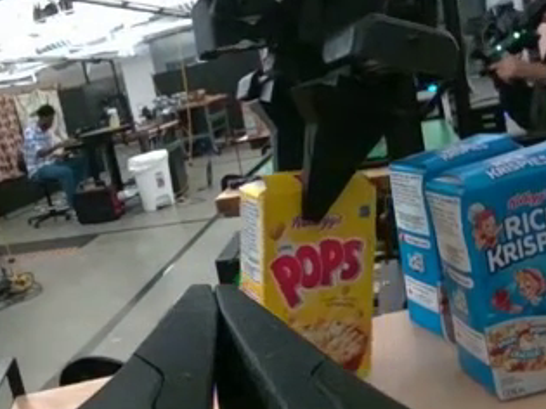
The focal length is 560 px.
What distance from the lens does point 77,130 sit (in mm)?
5730

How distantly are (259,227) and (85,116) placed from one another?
5816 millimetres

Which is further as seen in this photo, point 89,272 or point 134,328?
point 89,272

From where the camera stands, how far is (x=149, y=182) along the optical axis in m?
5.928

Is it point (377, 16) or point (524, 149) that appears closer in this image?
point (377, 16)

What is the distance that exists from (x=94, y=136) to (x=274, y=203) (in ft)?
18.621

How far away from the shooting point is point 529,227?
0.322 meters

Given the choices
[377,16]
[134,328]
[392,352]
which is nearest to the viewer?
[377,16]

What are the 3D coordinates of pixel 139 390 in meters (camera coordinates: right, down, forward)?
(-0.015, 0.022, 0.063)

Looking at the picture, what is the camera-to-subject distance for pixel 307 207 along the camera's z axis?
13.14 inches

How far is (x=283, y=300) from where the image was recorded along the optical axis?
0.339 m

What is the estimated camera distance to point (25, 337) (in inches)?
129.06

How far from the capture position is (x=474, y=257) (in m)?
0.319

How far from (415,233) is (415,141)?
0.911 ft

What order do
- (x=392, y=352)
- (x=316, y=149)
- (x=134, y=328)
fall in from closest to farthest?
(x=316, y=149) → (x=392, y=352) → (x=134, y=328)

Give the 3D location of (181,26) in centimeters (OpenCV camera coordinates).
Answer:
(-97.0, -186.3, 583.6)

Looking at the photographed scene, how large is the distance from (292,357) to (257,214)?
0.260 m

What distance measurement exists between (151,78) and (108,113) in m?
0.604

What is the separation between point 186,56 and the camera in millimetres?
5886

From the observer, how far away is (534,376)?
1.091ft

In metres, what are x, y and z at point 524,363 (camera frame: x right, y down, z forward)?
(0.133, 0.086, 0.330)

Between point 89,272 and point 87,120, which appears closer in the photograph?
point 89,272

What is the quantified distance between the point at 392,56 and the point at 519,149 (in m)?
0.114
